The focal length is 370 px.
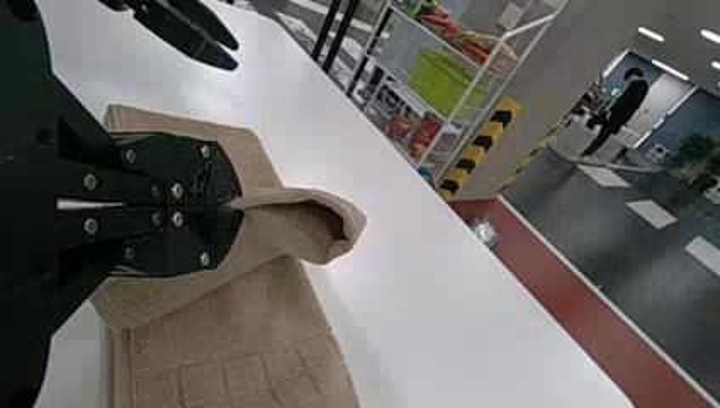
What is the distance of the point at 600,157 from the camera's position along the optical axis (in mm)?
7274

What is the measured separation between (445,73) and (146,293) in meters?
1.73

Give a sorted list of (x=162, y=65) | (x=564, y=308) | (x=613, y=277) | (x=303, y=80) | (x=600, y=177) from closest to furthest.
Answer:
(x=162, y=65)
(x=303, y=80)
(x=564, y=308)
(x=613, y=277)
(x=600, y=177)

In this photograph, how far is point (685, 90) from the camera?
8277 millimetres

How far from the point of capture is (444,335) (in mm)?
411

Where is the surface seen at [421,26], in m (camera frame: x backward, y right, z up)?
(-1.830, 0.281, 0.877)

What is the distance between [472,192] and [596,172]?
495.9 centimetres

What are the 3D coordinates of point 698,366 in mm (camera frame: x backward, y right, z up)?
(-2647, 2404, -1182)

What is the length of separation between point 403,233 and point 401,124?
151.3 cm

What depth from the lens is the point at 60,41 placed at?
49.0 cm

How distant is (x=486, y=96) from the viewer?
179.4 centimetres

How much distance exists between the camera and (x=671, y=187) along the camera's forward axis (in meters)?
9.15

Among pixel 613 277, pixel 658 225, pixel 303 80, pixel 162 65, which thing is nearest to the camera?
pixel 162 65

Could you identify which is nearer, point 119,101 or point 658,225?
point 119,101

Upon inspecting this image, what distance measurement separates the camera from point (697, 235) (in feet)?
20.69

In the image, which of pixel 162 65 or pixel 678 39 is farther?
pixel 678 39

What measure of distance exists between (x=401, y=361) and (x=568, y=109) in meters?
2.85

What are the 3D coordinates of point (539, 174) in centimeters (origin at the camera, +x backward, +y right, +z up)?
(-467.3, 220.8, 35.8)

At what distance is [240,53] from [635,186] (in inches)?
340.43

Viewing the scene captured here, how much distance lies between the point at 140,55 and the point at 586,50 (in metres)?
2.47

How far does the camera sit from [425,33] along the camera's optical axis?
2.19 metres

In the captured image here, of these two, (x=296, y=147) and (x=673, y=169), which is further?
(x=673, y=169)

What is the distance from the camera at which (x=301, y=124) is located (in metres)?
0.64
